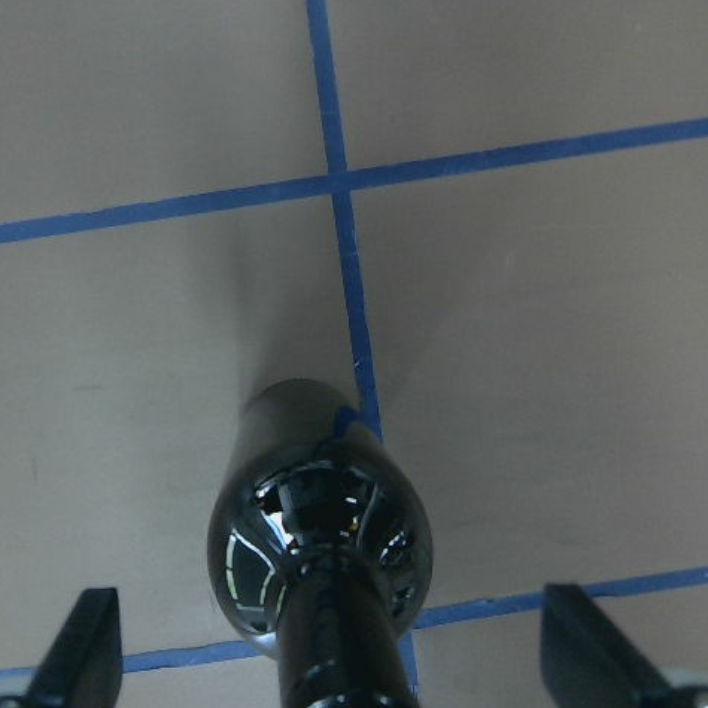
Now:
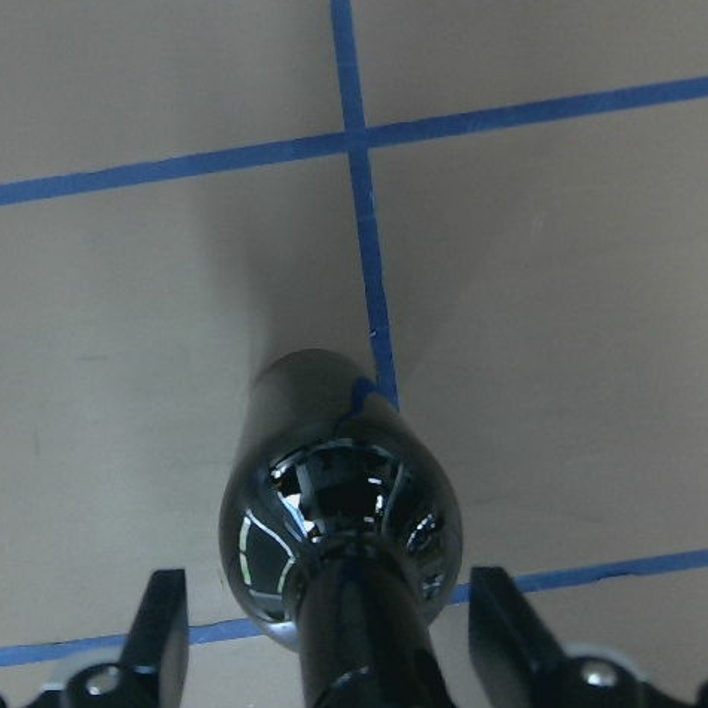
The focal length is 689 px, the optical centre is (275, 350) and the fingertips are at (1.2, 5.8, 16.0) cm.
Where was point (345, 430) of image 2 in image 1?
[324, 453]
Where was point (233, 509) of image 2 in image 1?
[219, 527]
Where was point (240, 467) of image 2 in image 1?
[227, 488]
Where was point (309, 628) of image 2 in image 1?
[286, 635]
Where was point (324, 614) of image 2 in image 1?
[299, 622]
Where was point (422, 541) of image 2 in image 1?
[394, 557]
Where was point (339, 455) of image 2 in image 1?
[318, 476]
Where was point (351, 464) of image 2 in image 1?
[329, 484]
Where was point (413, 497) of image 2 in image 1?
[386, 515]
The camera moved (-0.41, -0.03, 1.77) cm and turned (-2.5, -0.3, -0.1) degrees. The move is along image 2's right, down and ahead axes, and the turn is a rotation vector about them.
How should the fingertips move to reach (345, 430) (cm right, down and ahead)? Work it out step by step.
In image 1: (324, 453)
Lens distortion: small
Corrected for the turn = (324, 453) rotated by (2.5, 0.3, 0.1) degrees = (327, 423)
Disparity in x = 327 − 345 = -18 px
Pixels from centre = 327 − 275 = 52 px
Depth = (focal length × move right − pixels from centre × move ahead) / disparity = (689 × (-0.41) − 52 × 1.77) / (-18) = (-282.49 − 92.04) / (-18) = -374.53 / (-18) = 20.8 cm
Right of the camera = (x − centre x) × depth / focal length = (345 − 275) × 20.8 / 689 = 2.1 cm
Down from the camera = (y − centre y) × depth / focal length = (430 − 350) × 20.8 / 689 = 2.4 cm
Offset = (right, down, depth) − fingertips = (2.1, 2.4, 20.8) − (1.2, 5.8, 16.0) = (0.9, -3.4, 4.8) cm
Between the fingers? no
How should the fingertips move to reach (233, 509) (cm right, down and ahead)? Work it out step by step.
In image 1: (219, 527)
Lens distortion: small
Corrected for the turn = (219, 527) rotated by (2.5, 0.3, 0.1) degrees = (223, 495)
Disparity in y = 495 − 509 = -14 px
Pixels from centre = 495 − 350 = 145 px
Depth = (focal length × move down − pixels from centre × move ahead) / disparity = (689 × (-0.03) − 145 × 1.77) / (-14) = (-20.67 − 256.65) / (-14) = -277.32 / (-14) = 19.8 cm
Right of the camera = (x − centre x) × depth / focal length = (233 − 275) × 19.8 / 689 = -1.2 cm
Down from the camera = (y − centre y) × depth / focal length = (509 − 350) × 19.8 / 689 = 4.6 cm
Offset = (right, down, depth) − fingertips = (-1.2, 4.6, 19.8) − (1.2, 5.8, 16.0) = (-2.4, -1.2, 3.8) cm
Between the fingers? no
